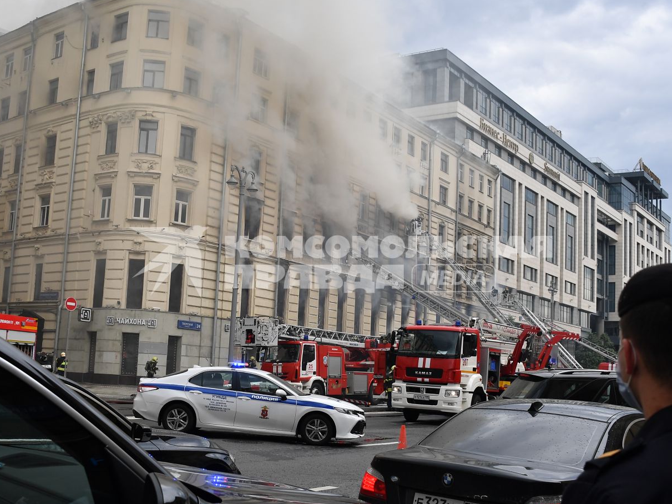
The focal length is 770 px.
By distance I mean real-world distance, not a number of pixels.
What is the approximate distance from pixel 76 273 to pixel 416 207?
71.3 ft

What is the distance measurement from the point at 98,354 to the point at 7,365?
31760 mm

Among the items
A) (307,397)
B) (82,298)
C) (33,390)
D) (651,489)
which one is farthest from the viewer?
(82,298)

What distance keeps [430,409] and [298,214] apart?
65.2 ft

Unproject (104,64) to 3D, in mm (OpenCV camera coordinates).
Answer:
(-10240, -8313, 34454)

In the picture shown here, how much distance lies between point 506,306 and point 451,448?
41840mm

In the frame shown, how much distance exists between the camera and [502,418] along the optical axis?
5.55m

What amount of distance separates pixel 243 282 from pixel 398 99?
49.6 ft

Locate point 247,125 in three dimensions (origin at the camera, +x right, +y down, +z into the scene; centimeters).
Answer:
(-403, -578, 3554)

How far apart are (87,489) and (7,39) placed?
37427 millimetres

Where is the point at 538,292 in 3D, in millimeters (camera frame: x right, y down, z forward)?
(18057, 3587, 68870)

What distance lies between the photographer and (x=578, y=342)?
100ft

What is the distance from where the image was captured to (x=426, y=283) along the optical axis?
45.2m

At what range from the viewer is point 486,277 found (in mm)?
56988

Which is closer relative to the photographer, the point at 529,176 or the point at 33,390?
the point at 33,390

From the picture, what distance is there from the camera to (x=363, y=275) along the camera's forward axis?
1620 inches

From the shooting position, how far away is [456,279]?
157 feet

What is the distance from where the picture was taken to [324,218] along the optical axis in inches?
1585

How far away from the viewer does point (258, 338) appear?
85.7ft

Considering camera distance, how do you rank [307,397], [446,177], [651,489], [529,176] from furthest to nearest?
[529,176], [446,177], [307,397], [651,489]

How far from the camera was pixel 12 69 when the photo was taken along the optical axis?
36355 millimetres

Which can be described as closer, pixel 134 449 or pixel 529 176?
pixel 134 449

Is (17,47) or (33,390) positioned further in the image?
(17,47)
